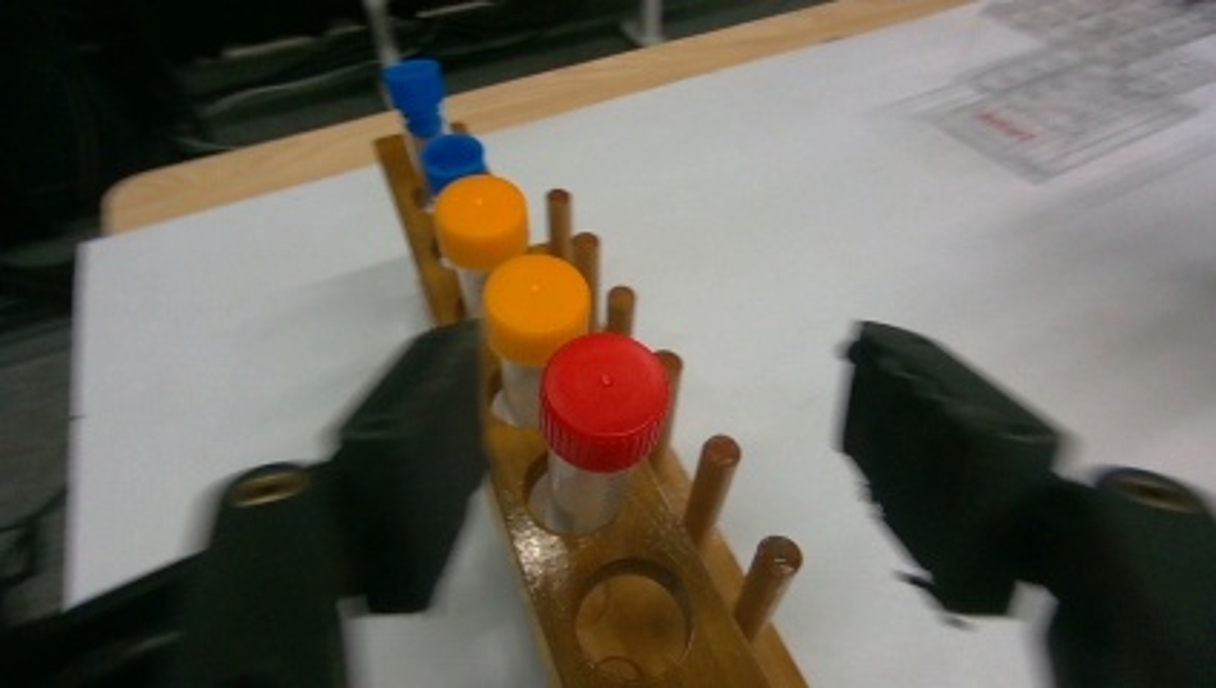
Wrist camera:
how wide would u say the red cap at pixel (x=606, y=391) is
2 centimetres
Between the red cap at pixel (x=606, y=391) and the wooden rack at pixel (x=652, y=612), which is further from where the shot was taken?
the wooden rack
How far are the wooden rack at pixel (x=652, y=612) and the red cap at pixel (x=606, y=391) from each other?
5 centimetres
